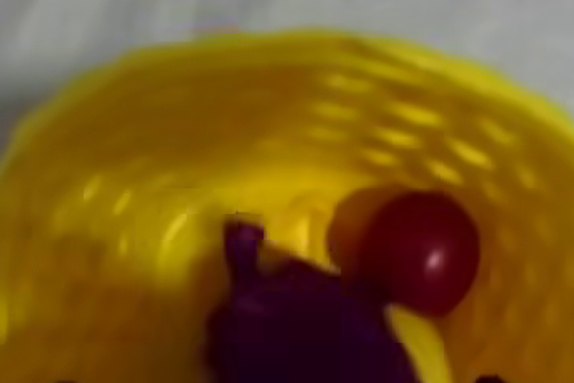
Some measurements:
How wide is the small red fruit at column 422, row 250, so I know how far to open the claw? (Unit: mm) 48
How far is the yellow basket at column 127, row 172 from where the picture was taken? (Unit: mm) 216
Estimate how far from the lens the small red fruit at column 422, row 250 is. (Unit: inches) 9.2
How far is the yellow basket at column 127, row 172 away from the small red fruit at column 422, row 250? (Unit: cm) 11.3
